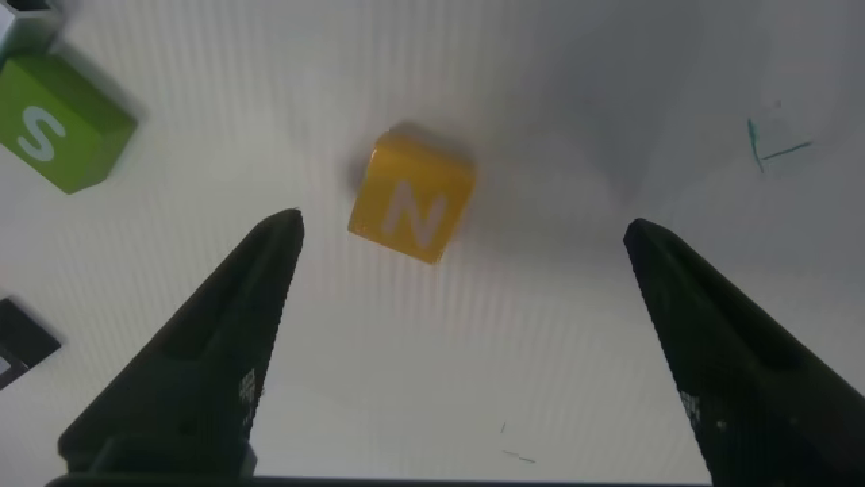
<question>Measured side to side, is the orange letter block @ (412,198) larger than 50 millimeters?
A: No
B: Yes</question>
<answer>A</answer>
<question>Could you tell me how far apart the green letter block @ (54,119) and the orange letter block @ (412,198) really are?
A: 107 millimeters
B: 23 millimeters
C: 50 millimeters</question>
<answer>A</answer>
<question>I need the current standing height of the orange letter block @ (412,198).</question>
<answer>16 millimeters.</answer>
